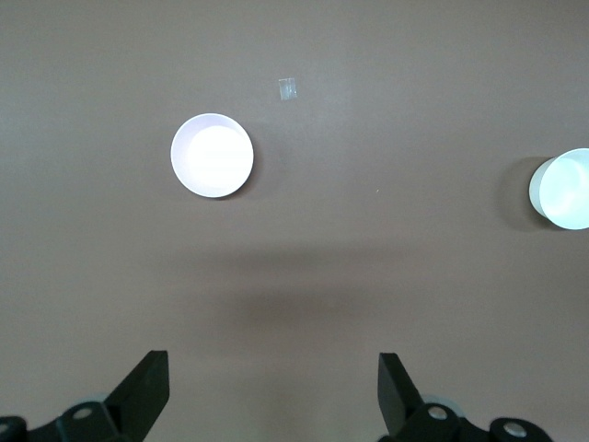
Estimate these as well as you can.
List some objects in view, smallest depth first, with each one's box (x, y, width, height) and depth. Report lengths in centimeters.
1. clear tape piece: [279, 77, 18, 23], 53.5 cm
2. white cup: [529, 148, 60, 82], 54.3 cm
3. white bowl: [171, 113, 82, 85], 55.0 cm

